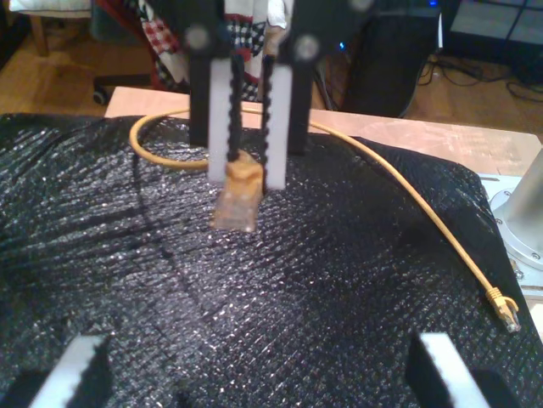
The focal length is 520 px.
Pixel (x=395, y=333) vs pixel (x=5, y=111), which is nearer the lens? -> Pixel (x=395, y=333)
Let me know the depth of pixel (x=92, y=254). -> Around 41.8 cm
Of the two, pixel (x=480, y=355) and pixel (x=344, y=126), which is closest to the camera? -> Pixel (x=480, y=355)
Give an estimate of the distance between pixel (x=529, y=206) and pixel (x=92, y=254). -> Around 44.7 cm
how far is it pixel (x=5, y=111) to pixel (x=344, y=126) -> Around 146.6 cm
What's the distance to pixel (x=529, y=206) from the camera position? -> Around 56.2 cm
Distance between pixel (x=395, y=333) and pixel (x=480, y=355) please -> Around 6.7 cm
